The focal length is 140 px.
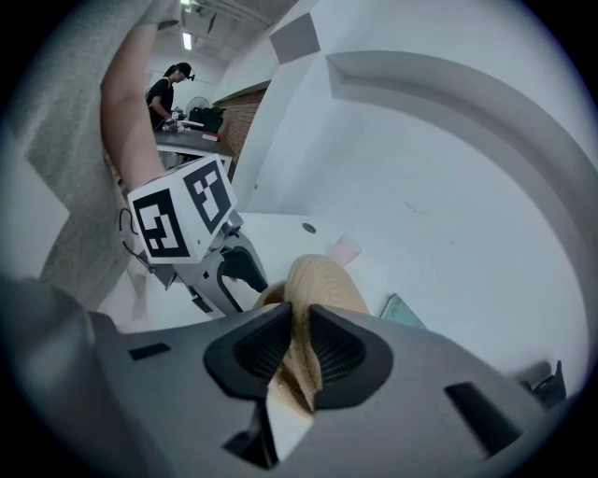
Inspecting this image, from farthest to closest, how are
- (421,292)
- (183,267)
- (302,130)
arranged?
(302,130)
(421,292)
(183,267)

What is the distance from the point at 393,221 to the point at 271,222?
1.414 ft

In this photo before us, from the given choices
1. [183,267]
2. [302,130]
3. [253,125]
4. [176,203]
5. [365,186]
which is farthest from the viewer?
[253,125]

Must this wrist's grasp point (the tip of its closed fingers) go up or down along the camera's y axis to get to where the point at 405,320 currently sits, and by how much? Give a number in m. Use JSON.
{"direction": "down", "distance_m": 0.211}

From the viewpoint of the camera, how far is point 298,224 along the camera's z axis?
575 millimetres

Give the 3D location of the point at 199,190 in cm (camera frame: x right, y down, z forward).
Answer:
(-8.3, -3.7, 9.9)

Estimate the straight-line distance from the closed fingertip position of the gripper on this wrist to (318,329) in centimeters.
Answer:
3.0

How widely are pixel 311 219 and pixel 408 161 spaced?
0.460m

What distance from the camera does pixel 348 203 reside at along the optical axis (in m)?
0.550

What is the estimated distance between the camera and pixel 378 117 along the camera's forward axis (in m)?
0.410

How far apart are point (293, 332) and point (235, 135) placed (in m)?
2.189

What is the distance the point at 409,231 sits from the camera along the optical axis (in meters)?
0.397

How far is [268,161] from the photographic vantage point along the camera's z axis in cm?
64.8

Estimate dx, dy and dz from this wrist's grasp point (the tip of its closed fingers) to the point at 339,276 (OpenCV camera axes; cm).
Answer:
(4.8, -1.0, 3.2)

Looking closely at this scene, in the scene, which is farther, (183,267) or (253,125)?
(253,125)

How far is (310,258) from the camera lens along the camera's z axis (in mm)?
143

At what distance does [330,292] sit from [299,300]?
3.3 centimetres

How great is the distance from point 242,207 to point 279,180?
292mm

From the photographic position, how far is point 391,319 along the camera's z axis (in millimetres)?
324

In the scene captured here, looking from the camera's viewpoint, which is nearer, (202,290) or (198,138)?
(202,290)

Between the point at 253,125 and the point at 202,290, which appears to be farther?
the point at 253,125

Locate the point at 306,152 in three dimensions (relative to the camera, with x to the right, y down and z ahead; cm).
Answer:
(3.7, -44.4, 69.0)

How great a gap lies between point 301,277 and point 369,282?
0.455m

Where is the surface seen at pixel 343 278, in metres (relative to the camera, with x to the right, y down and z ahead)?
(0.045, 0.045, 0.140)

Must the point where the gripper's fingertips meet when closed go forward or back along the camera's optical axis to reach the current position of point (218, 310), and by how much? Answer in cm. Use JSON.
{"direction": "forward", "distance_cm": 1.9}

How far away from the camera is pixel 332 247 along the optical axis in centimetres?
54.8

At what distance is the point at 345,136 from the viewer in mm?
525
